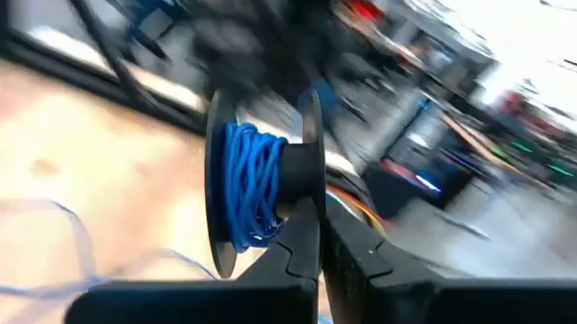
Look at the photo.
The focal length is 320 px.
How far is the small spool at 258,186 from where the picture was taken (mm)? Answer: Its depth is about 117 millimetres.
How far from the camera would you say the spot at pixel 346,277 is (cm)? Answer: Maybe 6.9 centimetres.
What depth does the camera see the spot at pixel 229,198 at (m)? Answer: Roughly 0.117 metres.
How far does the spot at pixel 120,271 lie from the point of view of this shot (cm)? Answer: Close to 32.8 centimetres.
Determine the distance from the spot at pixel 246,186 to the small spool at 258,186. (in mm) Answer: About 4 millimetres, straight-line.
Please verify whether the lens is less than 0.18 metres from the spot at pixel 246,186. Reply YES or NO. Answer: YES
